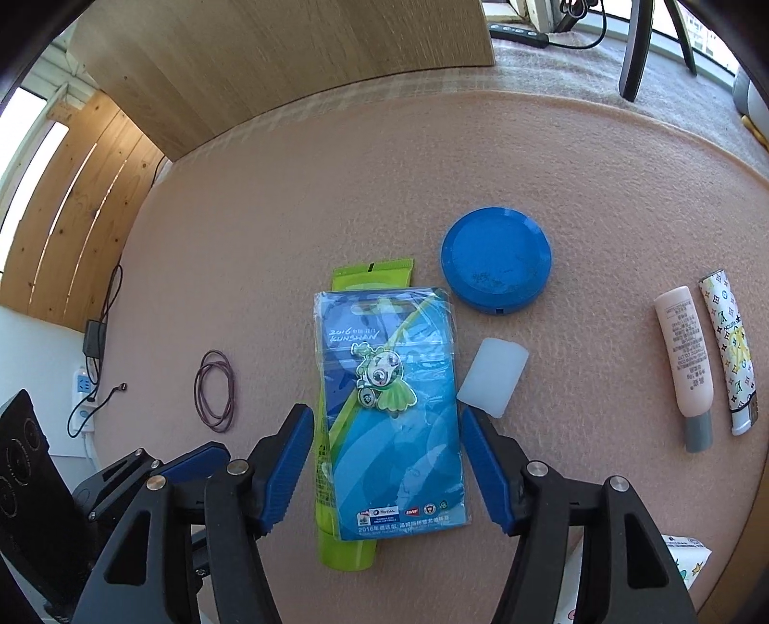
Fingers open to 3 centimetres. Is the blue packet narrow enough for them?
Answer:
No.
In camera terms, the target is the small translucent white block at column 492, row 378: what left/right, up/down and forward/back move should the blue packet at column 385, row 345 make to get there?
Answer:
4.2 centimetres to the right, 1.3 centimetres down, 0.5 centimetres back.
